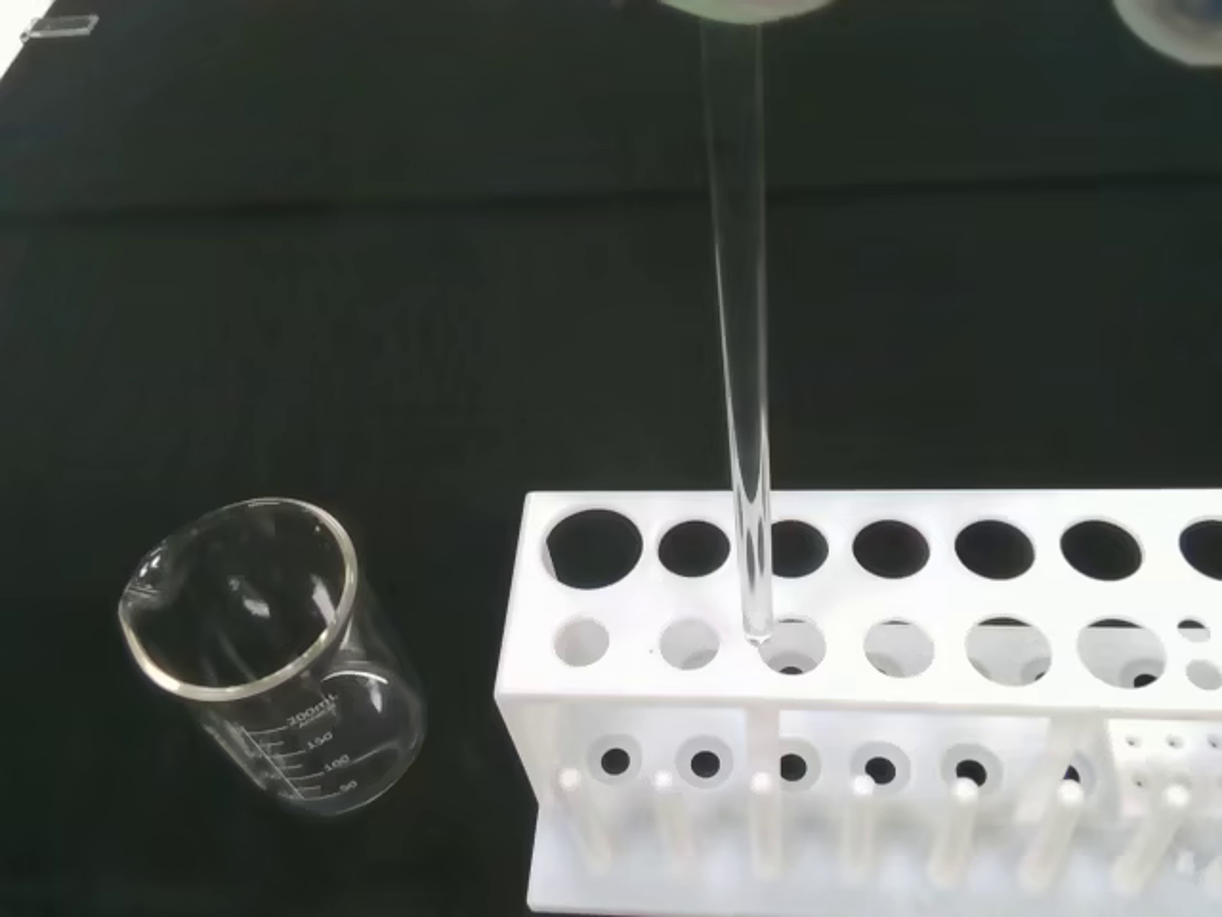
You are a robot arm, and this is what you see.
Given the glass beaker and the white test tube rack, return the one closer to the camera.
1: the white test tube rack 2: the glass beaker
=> 1
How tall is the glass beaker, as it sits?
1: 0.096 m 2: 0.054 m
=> 1
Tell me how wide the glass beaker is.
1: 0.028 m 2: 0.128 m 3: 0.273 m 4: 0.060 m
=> 4
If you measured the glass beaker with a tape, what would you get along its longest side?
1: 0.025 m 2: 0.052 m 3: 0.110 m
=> 3
